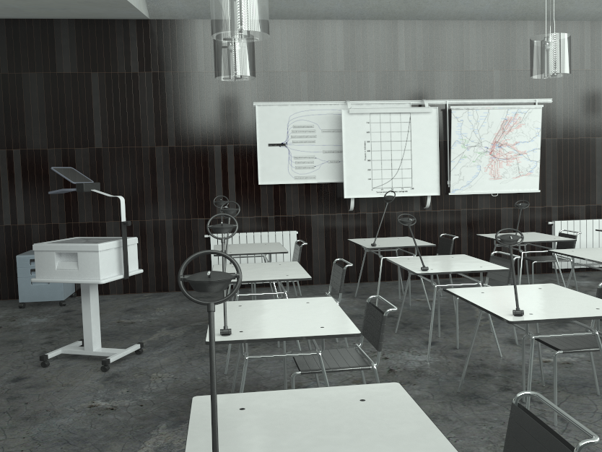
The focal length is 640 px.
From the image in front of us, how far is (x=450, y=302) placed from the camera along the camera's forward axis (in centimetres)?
672

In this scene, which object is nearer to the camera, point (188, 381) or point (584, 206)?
point (188, 381)

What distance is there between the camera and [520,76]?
8.10 m

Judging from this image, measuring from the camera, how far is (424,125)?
7754 millimetres

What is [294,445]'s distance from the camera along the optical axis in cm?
174

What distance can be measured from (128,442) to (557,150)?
6.73 m

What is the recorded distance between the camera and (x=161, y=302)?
23.4 feet

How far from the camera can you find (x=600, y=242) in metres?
8.30

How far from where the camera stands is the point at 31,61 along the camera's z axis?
738cm

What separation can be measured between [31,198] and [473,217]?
5.39m

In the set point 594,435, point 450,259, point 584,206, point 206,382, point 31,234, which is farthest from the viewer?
point 584,206

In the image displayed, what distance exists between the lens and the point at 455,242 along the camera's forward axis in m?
8.15

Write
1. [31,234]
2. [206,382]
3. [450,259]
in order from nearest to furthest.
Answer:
[206,382] < [450,259] < [31,234]

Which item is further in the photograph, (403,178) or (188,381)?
(403,178)

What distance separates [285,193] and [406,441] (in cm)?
618

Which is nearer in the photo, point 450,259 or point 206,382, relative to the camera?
point 206,382

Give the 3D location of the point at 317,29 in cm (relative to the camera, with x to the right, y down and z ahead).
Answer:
(20, -241, 777)

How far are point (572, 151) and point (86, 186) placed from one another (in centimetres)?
624

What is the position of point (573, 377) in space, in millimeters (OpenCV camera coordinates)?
(1787, 996, 4209)

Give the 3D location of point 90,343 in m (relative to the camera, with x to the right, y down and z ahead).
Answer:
(-1.59, 0.88, 4.87)

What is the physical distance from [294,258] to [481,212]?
2871 mm

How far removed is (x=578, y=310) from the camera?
3.24 m

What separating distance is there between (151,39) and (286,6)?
1645mm
